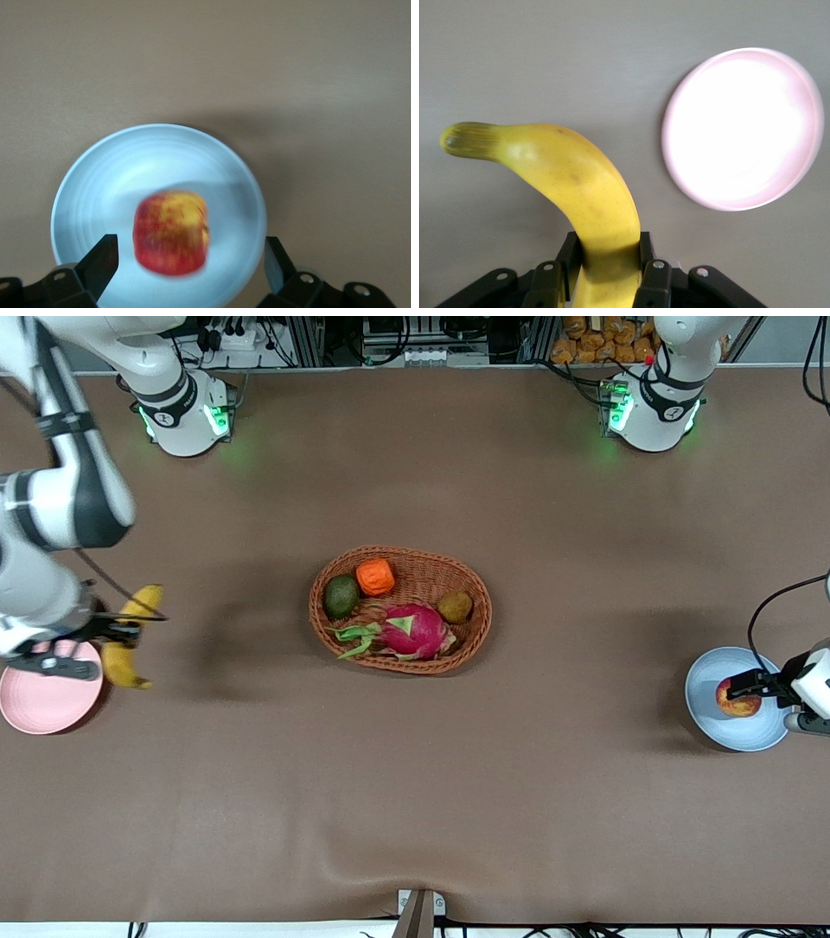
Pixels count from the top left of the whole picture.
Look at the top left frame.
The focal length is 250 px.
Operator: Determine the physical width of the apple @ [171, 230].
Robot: 7.0 centimeters
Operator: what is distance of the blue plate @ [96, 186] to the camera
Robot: 24.0 centimeters
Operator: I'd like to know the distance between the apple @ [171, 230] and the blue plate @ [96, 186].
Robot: 8.8 centimeters
